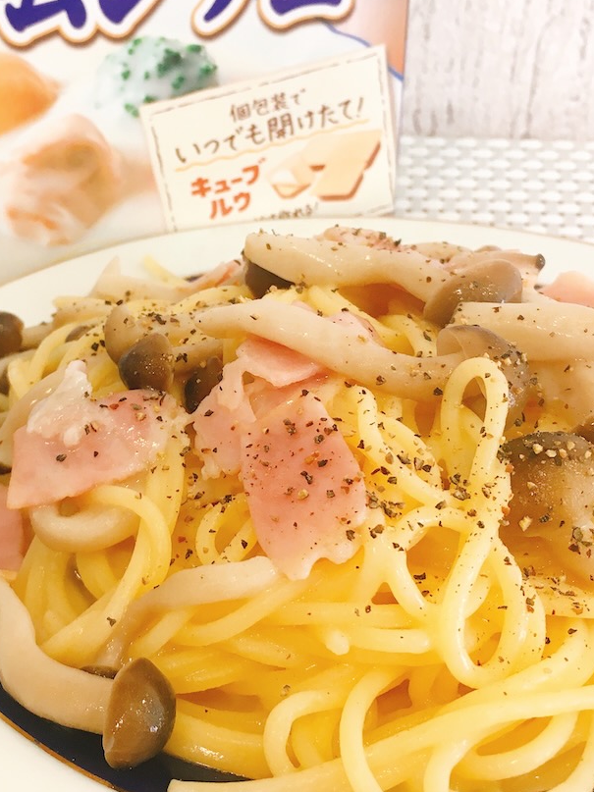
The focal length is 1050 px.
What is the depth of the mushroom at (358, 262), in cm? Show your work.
Opposite edges: (243, 247), (449, 278)
Actual size ≈ 3.1 cm
Apparent size = √((449 - 243)² + (278 - 247)²) = 208 px
Distance from the camera = focal length · actual size / apparent size = 1050 · 3.1 / 208 = 15.6 cm
